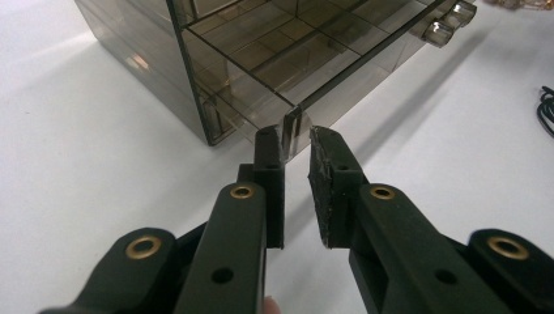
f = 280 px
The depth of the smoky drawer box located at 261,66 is 18.7 centimetres.
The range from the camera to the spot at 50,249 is 12.7 centimetres.
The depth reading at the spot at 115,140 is 16.0 centimetres.
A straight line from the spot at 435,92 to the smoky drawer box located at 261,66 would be 11.9 centimetres long.
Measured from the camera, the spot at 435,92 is 19.1 centimetres away.
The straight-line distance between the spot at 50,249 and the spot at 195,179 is 7.0 centimetres.
